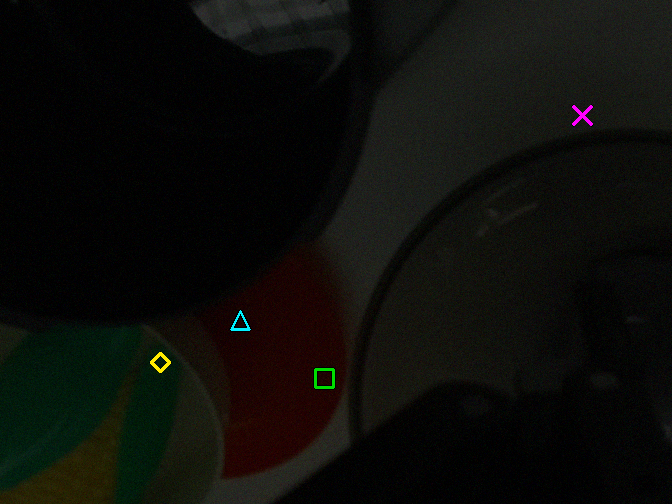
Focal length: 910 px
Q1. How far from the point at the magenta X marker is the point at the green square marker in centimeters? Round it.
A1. 10

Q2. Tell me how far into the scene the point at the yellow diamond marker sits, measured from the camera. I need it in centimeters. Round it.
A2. 24

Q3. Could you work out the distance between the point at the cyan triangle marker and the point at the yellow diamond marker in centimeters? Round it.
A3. 3

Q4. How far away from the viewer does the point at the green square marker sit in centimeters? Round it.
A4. 26

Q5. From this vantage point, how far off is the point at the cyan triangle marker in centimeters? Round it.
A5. 26

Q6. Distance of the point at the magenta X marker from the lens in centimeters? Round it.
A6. 22

